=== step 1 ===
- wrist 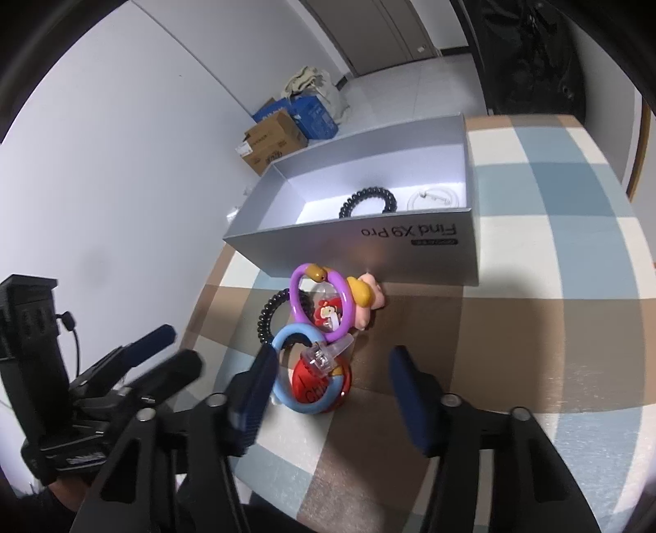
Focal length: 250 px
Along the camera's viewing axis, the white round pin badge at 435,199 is 176 mm out.
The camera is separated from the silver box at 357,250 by 143 mm.
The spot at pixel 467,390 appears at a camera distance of 107 mm.
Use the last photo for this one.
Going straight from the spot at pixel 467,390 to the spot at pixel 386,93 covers 1850 mm.
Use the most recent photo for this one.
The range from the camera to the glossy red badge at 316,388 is 146 mm.
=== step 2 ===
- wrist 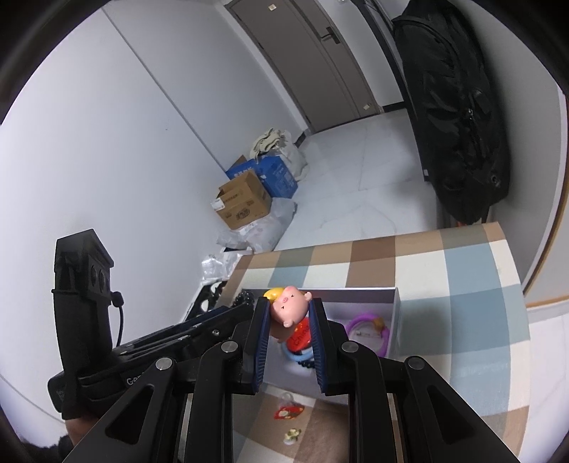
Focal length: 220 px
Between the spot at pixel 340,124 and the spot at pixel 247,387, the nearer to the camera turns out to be the spot at pixel 247,387.
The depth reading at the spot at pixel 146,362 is 88 mm.
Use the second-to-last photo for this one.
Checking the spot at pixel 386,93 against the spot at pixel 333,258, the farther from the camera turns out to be the spot at pixel 386,93.
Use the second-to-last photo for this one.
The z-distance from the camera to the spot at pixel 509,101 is 269 mm.
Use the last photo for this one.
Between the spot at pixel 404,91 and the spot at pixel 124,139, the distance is 1292 mm.
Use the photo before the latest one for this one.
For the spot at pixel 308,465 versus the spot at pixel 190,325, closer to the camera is the spot at pixel 308,465.
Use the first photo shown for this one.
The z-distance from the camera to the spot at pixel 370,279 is 148 mm.
